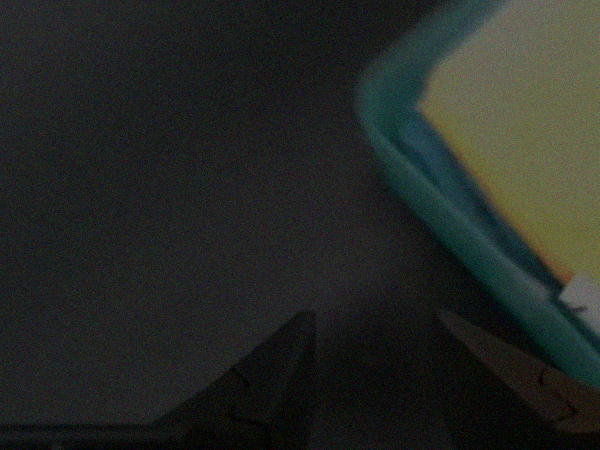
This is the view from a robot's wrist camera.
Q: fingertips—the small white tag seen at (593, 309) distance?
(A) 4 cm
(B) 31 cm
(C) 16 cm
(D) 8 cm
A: (D) 8 cm
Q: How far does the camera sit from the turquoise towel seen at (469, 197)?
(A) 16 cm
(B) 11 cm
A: (A) 16 cm
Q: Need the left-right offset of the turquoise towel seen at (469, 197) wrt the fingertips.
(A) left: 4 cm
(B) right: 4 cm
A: (B) right: 4 cm
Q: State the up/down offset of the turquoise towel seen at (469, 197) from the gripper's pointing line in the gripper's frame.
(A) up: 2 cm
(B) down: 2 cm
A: (A) up: 2 cm
